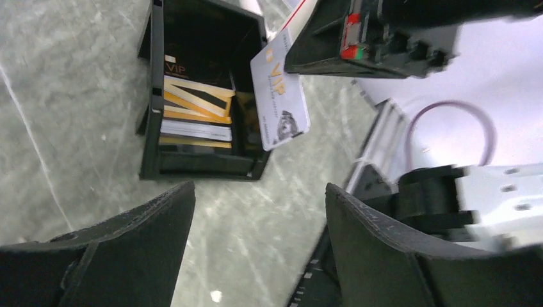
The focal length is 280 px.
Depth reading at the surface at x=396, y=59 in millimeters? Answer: 139 mm.
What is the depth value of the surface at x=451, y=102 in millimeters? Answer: 510 mm.
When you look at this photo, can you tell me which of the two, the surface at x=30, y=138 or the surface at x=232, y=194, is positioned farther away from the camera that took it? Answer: The surface at x=232, y=194.
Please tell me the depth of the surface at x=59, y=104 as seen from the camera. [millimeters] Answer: 242 mm.
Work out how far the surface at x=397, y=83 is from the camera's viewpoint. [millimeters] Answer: 540 mm.
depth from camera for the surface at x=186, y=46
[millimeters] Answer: 326 mm.
